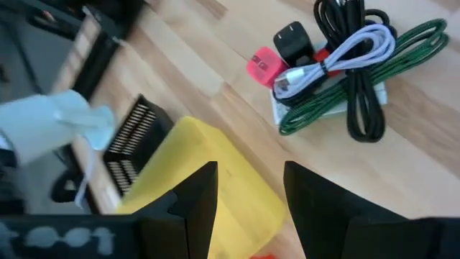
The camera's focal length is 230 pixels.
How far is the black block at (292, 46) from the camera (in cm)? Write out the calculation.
Real span ≈ 3.1 cm
Edge pixels: (280, 54), (309, 38)
Span in pixels = √((309 − 280)² + (54 − 38)²) = 33 px
Depth = focal length × real span / span in pixels = 230 × 3.1 / 33 = 21.6 cm
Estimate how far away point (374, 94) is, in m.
0.207
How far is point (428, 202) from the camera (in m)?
0.223
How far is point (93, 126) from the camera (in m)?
0.480
